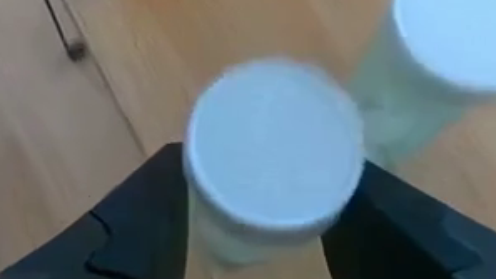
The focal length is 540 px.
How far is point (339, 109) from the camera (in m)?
0.080
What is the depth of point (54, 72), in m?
0.310
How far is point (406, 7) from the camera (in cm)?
9.0
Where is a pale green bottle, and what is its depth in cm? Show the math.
Pixel: (273, 162)
Opposite edges: (186, 171), (363, 146)
Apparent size = √((363 − 186)² + (171 − 146)²) = 179 px
Real size ≈ 2.6 cm
Distance = focal length × real size / apparent size = 540 × 2.6 / 179 = 7.8 cm
